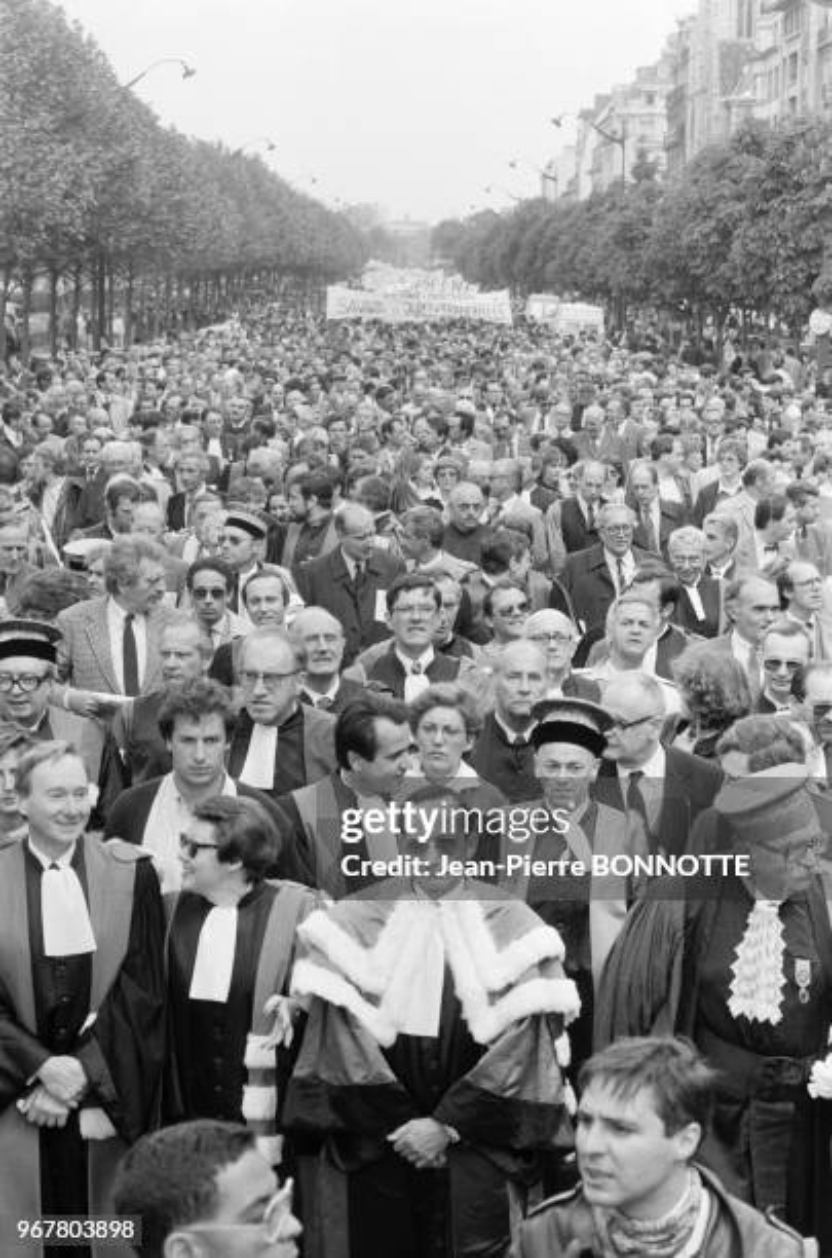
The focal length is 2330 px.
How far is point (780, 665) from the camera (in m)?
9.27
